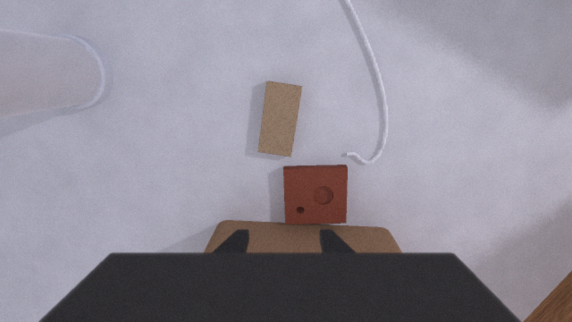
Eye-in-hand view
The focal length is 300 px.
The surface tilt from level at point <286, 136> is 0 deg.
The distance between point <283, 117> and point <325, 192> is 11.9 centimetres.
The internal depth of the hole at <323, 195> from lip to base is 0.5 centimetres.
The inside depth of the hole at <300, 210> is 0.9 centimetres.
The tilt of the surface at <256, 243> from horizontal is 90 deg.
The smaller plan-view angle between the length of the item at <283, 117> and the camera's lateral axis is 82 deg.
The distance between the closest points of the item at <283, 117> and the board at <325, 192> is 1.6 centimetres.
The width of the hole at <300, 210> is 1.1 centimetres.
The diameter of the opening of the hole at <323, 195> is 2.8 centimetres.
